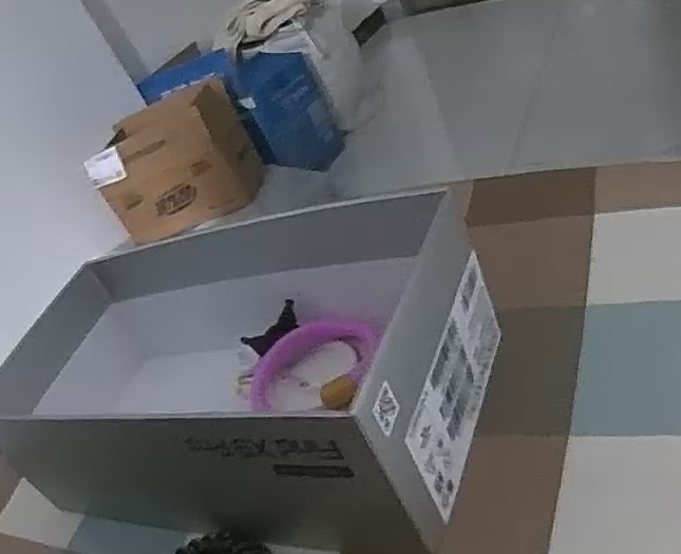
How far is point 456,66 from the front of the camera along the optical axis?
1.796 meters

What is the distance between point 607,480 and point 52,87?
1285mm

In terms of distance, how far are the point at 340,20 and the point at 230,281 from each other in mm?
1466

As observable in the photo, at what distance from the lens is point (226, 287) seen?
0.879 ft

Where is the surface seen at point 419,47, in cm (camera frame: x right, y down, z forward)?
(25.1, -77.6, 207.0)

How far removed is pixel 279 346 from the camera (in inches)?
9.92

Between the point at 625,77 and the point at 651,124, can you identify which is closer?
the point at 651,124

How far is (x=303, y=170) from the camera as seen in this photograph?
4.355 ft

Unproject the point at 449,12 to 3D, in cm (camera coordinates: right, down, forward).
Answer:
(40.0, -104.7, 236.5)

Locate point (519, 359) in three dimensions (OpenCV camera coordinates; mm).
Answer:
(62, 27, 218)

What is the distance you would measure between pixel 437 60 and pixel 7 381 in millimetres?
1837

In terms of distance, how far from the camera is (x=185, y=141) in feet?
3.706

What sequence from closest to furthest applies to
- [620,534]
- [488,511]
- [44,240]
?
[620,534]
[488,511]
[44,240]

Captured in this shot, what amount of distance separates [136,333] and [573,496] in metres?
0.218

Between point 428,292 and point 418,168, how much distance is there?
3.934 feet

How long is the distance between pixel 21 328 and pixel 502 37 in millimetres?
1566

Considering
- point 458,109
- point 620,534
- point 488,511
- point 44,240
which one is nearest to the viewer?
point 620,534

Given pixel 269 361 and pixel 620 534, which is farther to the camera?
pixel 269 361

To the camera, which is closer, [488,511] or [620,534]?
[620,534]

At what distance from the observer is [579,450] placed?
0.177 metres

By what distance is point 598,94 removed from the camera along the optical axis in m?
1.351

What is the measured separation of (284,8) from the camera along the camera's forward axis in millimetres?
1408

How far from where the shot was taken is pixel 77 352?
0.279m
